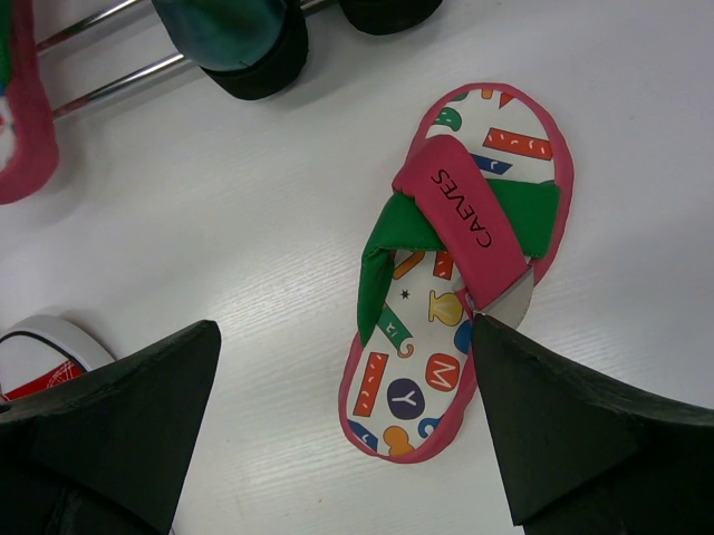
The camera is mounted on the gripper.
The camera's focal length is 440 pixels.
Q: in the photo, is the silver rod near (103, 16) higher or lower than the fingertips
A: Higher.
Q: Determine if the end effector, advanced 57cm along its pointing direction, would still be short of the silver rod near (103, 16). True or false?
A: False.
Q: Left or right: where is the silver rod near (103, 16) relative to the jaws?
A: Left.
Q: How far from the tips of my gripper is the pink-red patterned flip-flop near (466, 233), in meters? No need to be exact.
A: Approx. 0.10m.
